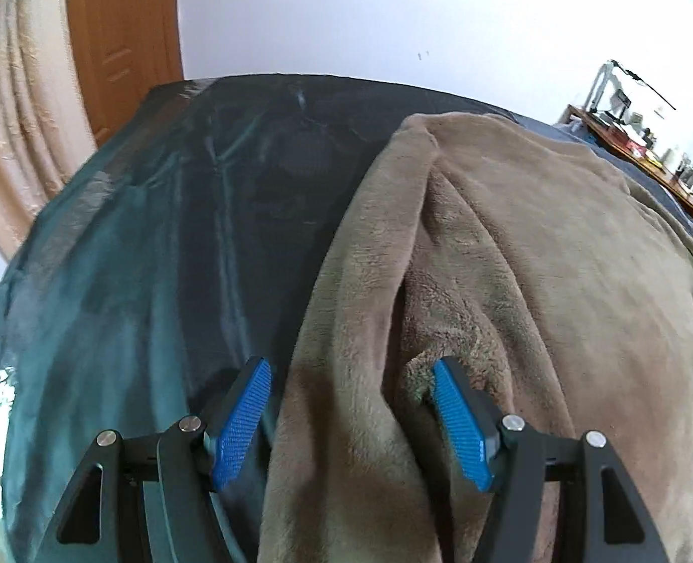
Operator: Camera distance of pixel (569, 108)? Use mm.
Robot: 1107 mm.
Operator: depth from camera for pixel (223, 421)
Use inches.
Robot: 2.9 in.
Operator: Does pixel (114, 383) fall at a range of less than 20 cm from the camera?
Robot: Yes.
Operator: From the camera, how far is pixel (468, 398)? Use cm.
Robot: 8.4 cm.
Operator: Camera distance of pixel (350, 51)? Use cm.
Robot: 107.3 cm.
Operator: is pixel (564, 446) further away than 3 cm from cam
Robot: Yes.
